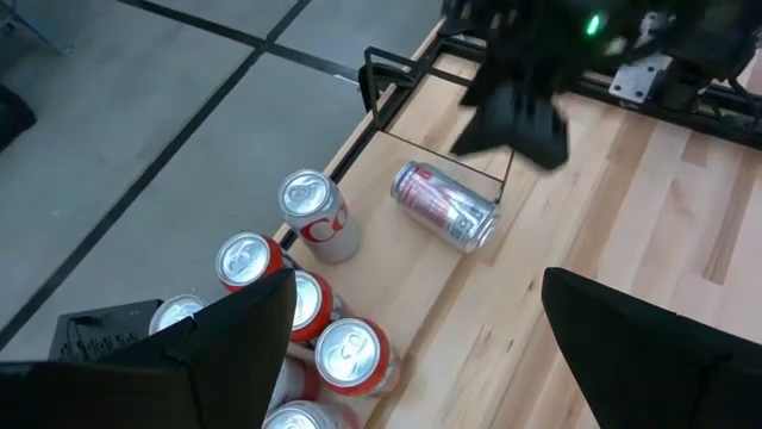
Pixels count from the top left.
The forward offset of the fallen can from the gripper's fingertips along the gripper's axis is 317 mm.
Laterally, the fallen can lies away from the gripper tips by 56 mm right.
